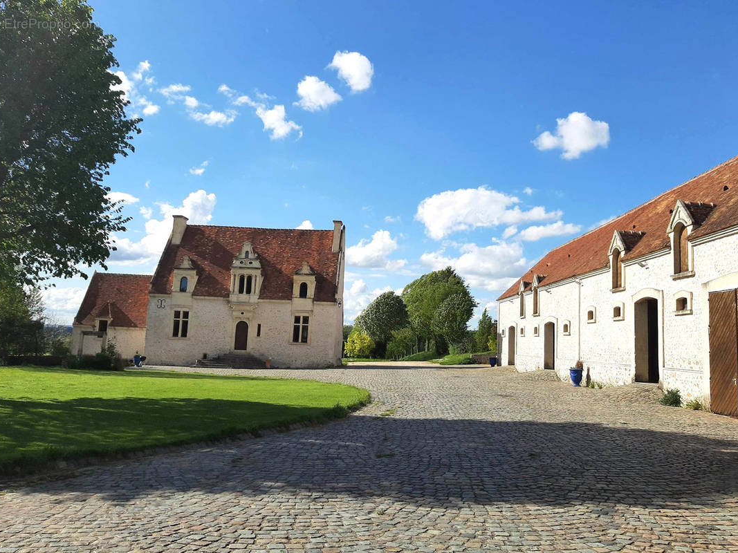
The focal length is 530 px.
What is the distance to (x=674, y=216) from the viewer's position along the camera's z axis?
1655 cm

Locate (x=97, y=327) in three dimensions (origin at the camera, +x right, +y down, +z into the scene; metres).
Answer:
(-19.22, 3.61, 37.75)

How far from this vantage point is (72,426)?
1006 cm

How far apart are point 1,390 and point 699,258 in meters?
20.7

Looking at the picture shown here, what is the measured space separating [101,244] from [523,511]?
13365 millimetres

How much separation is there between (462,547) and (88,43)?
15874 millimetres

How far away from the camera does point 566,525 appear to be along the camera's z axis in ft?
17.8

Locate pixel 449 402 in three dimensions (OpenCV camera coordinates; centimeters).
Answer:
(250, 393, 1648)

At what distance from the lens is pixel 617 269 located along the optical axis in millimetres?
21028

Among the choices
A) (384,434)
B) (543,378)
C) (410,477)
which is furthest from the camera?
(543,378)

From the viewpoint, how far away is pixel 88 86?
46.8 feet

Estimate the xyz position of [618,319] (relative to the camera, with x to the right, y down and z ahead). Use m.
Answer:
(9.64, 1.67, 20.36)

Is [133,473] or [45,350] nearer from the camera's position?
[133,473]

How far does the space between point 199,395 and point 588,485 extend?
12.0 meters

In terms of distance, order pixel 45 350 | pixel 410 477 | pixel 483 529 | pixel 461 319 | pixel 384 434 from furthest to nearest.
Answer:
1. pixel 461 319
2. pixel 45 350
3. pixel 384 434
4. pixel 410 477
5. pixel 483 529

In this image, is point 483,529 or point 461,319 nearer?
point 483,529

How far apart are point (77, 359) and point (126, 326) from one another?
33.8 ft

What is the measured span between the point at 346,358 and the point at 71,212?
55.2m

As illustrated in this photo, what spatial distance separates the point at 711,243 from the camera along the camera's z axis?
48.2 ft

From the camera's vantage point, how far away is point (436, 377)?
91.0 feet

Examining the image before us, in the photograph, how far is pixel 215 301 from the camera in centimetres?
3704

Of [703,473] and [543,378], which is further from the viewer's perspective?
[543,378]

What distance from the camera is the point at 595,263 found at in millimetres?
23418
